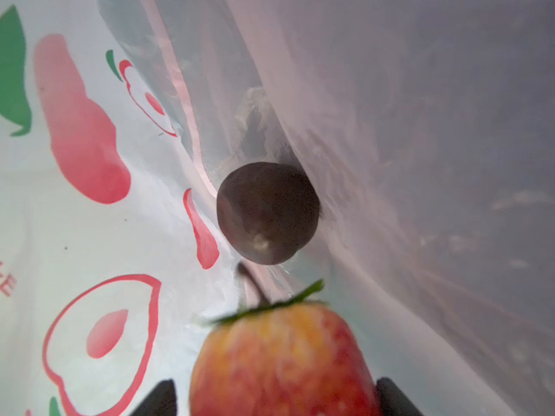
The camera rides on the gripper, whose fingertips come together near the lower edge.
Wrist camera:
Report fingertip-to-strawberry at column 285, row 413 range. Give it in centimetres. Round it. Answer in JSON. -> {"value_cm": 2}
